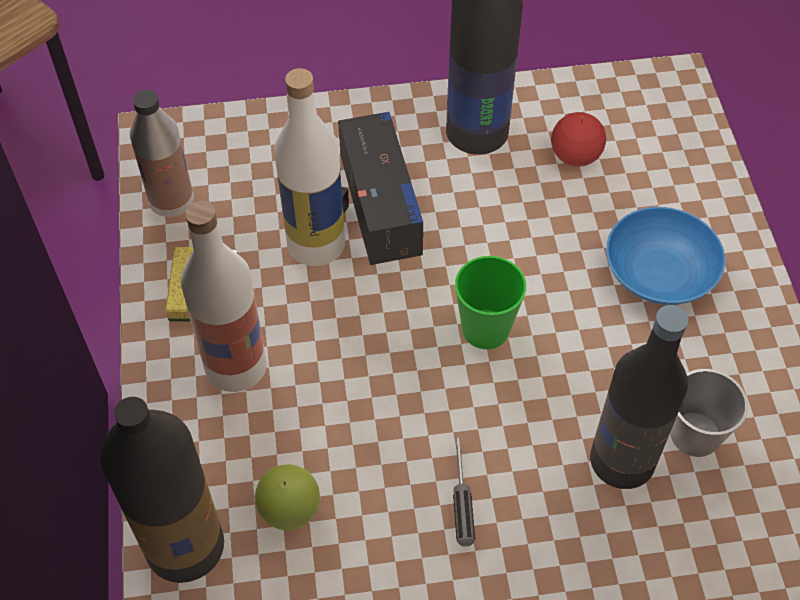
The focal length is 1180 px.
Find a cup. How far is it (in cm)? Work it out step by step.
Pixel: (708, 412)
Edge pixels: (698, 456), (722, 373)
Apparent span = sqrt((722 - 698)**2 + (456 - 373)**2) = 86 px
True span ~ 10.0 cm
Depth = focal length * true span / apparent span = 1180 * 10.0 / 86 = 137.2 cm
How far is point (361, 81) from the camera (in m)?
2.785
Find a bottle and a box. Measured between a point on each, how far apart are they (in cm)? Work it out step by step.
Bottle: pixel (160, 157), depth ~ 146.3 cm
Box: pixel (380, 188), depth ~ 149.5 cm
Gap in the image plane ~ 27.5 cm
Depth gap = 149.5 - 146.3 = 3.2 cm
Total distance = sqrt(gap in the image plane**2 + depth gap**2) = sqrt(27.5**2 + 3.2**2) = 27.7 cm
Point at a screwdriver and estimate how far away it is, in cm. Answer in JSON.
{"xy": [463, 506], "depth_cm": 131.0}
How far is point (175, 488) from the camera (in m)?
1.105
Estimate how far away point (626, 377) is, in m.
1.189
